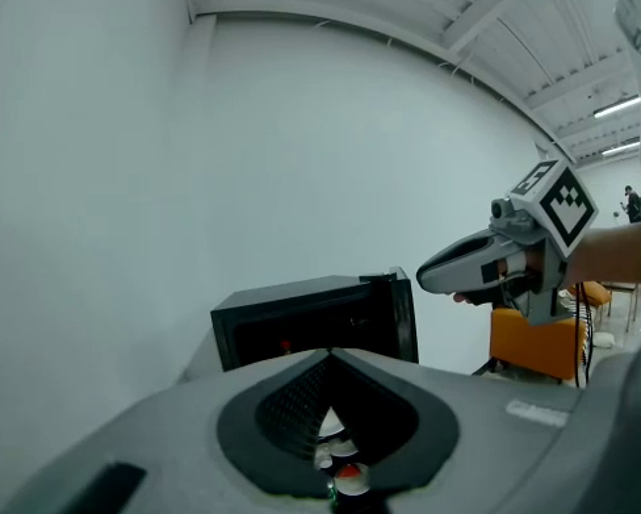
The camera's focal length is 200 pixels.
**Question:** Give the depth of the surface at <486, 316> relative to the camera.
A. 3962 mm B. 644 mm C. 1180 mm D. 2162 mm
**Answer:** C.

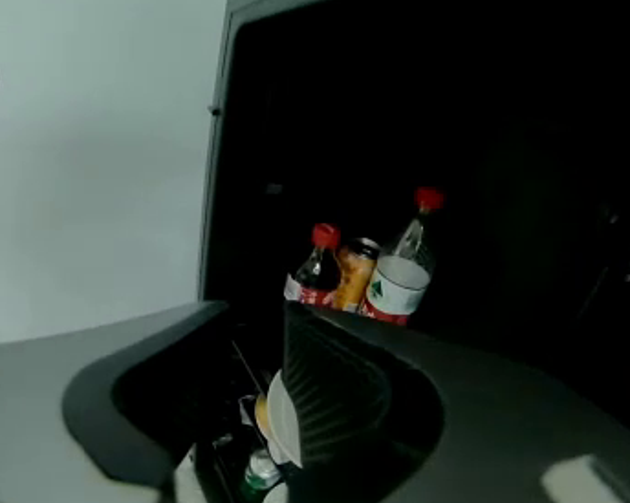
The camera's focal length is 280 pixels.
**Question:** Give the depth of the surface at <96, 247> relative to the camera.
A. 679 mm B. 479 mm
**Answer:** B.

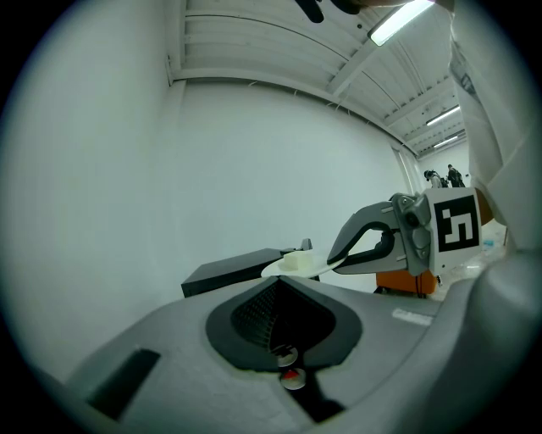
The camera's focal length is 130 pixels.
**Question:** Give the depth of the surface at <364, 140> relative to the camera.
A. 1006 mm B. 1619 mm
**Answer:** B.

